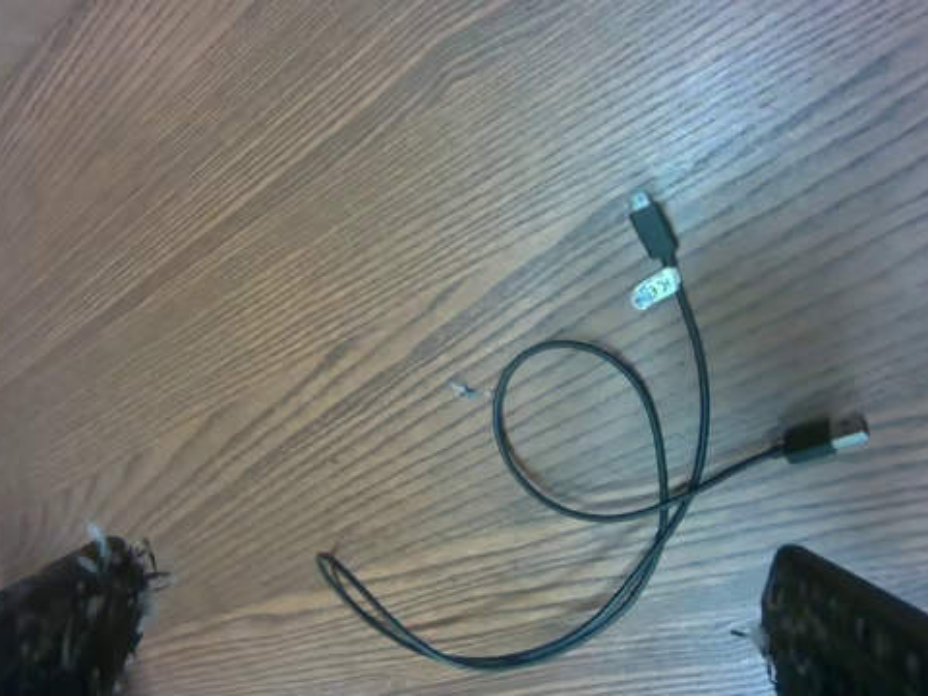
**Question:** From where this photo was taken, how far away is the small connector seen at 818,437?
**Answer:** From the viewpoint of this photo, the small connector seen at 818,437 is 24.9 cm away.

**Question:** The gripper needs to line up with the small connector seen at 818,437; what side-to-side move does that take?
**Answer:** Seen from the wrist camera, the small connector seen at 818,437 is offset from the fingertips by 14.1 cm right.

